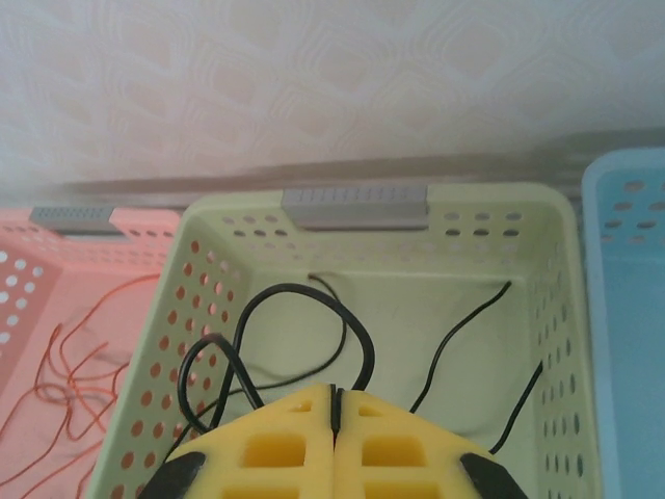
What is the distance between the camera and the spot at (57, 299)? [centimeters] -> 36.3 cm
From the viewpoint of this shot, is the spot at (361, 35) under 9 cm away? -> no
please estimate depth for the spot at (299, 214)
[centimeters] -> 23.7 cm
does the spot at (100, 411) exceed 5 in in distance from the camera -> yes
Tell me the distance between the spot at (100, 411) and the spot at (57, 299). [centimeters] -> 12.3 cm
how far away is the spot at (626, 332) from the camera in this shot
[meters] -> 0.220 m
